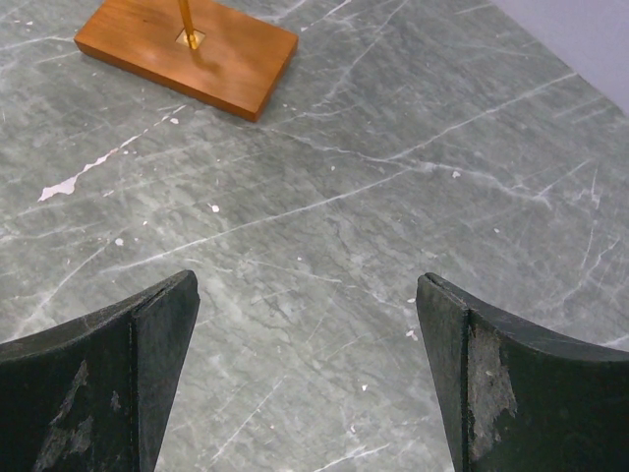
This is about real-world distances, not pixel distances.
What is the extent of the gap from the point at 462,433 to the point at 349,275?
11.03 inches

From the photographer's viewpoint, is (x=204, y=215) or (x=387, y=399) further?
(x=204, y=215)

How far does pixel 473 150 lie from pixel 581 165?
0.457ft

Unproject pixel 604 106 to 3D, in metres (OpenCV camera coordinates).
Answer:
(0.371, -0.166, 0.501)

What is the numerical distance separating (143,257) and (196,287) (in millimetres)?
245

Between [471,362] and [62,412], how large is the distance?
0.295ft

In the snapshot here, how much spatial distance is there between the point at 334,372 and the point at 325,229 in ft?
0.452

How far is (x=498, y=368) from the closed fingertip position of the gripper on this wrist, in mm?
78

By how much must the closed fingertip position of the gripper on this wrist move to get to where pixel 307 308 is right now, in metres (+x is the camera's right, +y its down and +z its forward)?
(-0.011, 0.054, 0.218)

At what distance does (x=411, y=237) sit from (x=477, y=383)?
12.46 inches

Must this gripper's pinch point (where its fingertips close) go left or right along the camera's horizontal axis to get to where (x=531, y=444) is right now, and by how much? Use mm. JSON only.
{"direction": "right", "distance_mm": 44}

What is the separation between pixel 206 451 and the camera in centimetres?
31.9

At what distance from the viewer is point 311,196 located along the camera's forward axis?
0.406m

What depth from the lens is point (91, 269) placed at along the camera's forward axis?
35.4 cm

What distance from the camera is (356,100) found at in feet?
1.485

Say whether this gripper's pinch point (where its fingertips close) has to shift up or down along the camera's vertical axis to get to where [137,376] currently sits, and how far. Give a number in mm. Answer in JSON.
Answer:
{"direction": "down", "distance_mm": 19}

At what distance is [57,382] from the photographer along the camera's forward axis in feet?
0.218

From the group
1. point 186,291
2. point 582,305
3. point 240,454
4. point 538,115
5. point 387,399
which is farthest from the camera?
point 538,115

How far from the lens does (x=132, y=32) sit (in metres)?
0.420

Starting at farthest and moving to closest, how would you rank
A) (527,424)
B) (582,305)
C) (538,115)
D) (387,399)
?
(538,115)
(582,305)
(387,399)
(527,424)

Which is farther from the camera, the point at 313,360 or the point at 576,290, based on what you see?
the point at 576,290

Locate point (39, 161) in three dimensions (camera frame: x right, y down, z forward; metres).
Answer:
(-0.281, -0.071, 0.380)

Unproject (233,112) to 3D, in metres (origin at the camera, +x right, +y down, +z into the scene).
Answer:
(-0.096, -0.131, 0.420)

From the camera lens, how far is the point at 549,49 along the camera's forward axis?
521mm

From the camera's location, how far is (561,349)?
7.4cm

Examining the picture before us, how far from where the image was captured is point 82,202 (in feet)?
1.223

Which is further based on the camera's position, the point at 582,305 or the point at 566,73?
the point at 566,73
